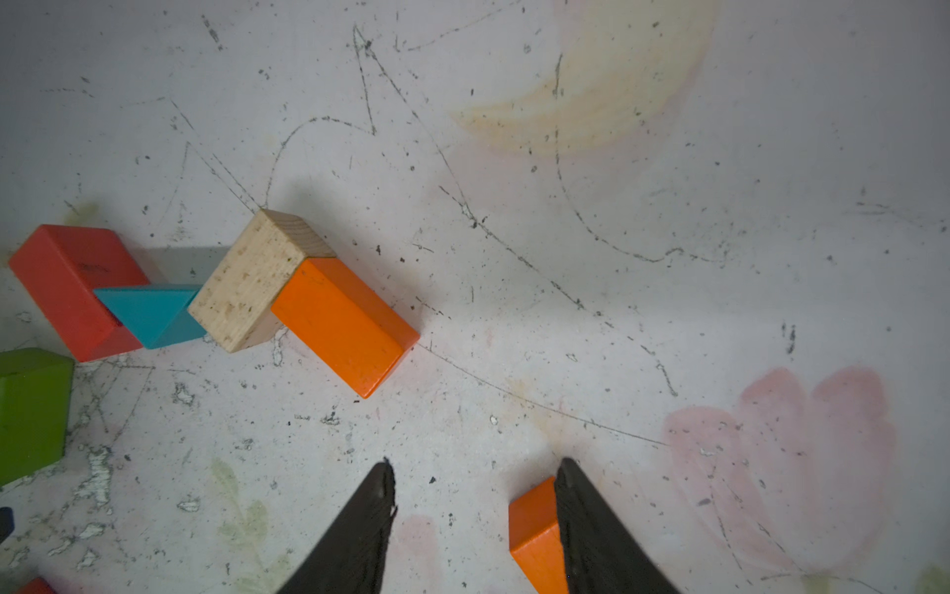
The remaining forward travel before the fingers are even with the teal triangle at x=149, y=314 is seven centimetres.
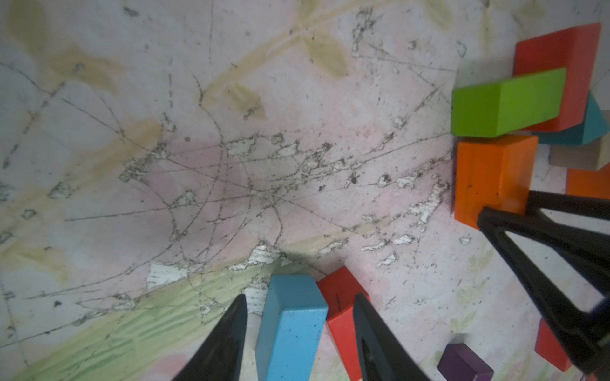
The remaining forward travel before the fingers are even with the red block at x=340, y=297 is three centimetres.
